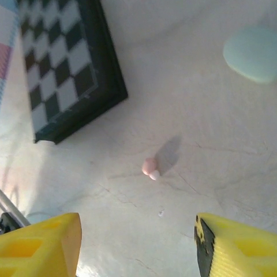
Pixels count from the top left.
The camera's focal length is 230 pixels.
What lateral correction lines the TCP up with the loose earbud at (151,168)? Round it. From here, 2 cm to the right.
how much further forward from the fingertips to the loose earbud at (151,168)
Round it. 16 cm ahead.
